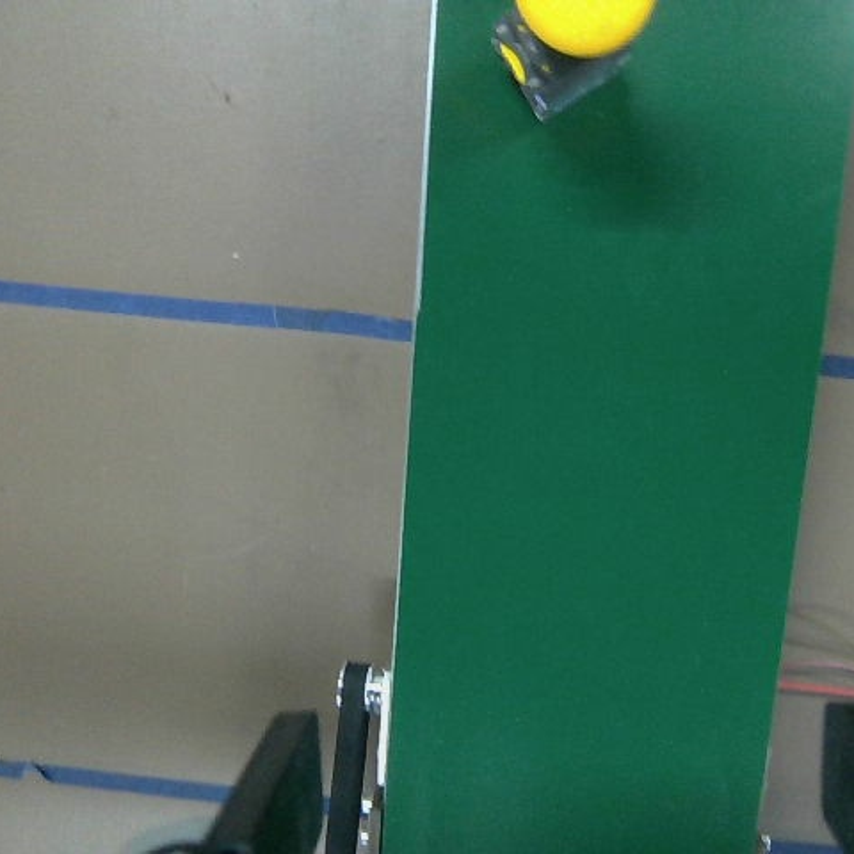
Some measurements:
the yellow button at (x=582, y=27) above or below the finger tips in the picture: above
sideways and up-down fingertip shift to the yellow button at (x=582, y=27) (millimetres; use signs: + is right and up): (6, 146)
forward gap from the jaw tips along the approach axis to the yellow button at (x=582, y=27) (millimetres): 48
